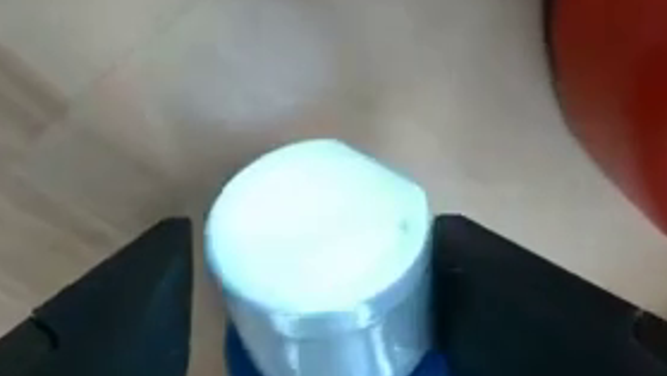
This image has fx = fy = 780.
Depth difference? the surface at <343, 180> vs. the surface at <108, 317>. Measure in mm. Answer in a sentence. How much farther the surface at <343, 180> is than the surface at <108, 317> from the camera: 26 mm.
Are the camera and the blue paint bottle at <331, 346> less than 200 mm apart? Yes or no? Yes.
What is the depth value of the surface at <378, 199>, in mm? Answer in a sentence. From where the picture was taken, the surface at <378, 199> is about 98 mm away.
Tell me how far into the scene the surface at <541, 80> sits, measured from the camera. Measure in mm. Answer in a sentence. The photo places the surface at <541, 80> at a depth of 117 mm.
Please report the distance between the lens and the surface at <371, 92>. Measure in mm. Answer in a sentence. In camera coordinates, the surface at <371, 92> has a depth of 108 mm.
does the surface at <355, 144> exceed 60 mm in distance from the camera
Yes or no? Yes.
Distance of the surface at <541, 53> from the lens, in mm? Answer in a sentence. From the lens, the surface at <541, 53> is about 114 mm away.
